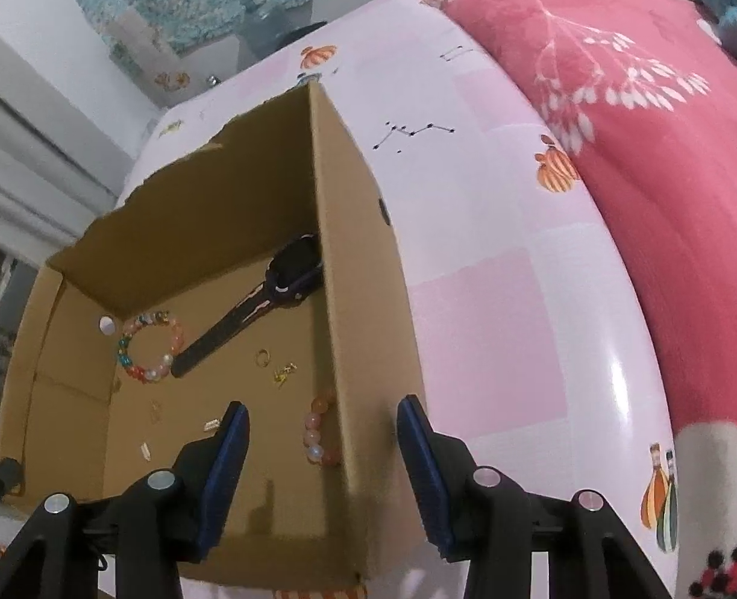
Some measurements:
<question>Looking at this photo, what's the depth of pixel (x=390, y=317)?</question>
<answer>Its depth is about 16.3 cm.</answer>
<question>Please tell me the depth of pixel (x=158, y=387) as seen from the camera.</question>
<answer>Around 27.1 cm.</answer>
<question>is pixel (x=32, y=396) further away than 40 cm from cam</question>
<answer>no</answer>
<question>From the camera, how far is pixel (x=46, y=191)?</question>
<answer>About 108.4 cm from the camera.</answer>
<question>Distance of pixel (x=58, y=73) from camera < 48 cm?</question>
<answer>no</answer>
